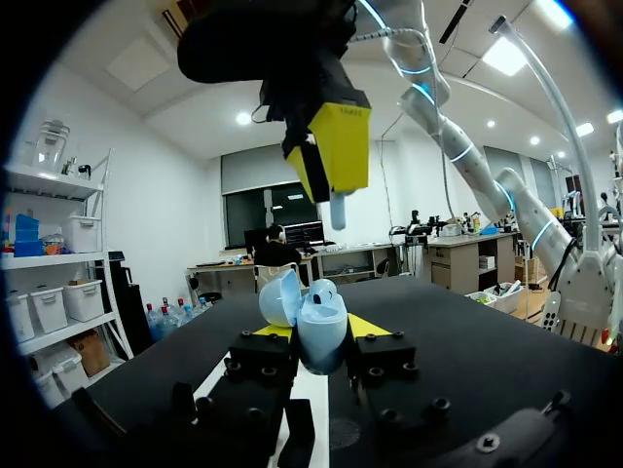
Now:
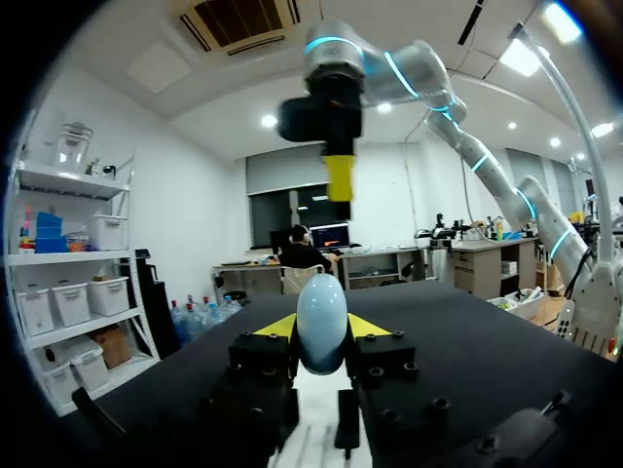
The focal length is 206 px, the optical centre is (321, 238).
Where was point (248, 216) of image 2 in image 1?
[222, 216]
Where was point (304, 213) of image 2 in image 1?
[278, 212]
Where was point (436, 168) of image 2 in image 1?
[412, 165]
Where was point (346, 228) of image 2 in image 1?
[320, 226]
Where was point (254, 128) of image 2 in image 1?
[229, 126]
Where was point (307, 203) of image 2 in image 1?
[281, 202]
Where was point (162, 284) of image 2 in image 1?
[136, 286]
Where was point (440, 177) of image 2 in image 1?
[416, 175]
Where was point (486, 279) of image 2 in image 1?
[463, 274]
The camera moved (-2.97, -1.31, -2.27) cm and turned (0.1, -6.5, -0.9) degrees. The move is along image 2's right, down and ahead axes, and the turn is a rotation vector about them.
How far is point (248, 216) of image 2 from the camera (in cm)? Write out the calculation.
In image 1: (222, 216)
Lens distortion: too large to triangulate
Estimated depth ≈ 312.9 cm
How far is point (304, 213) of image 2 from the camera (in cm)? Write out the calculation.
In image 1: (278, 212)
Lens distortion: small
Corrected for the turn = (278, 212) rotated by (-0.1, 6.5, 0.9) degrees = (302, 212)
Shift in x = 302 − 304 = -2 px, too small to triangulate
Estimated depth ≈ 306.5 cm
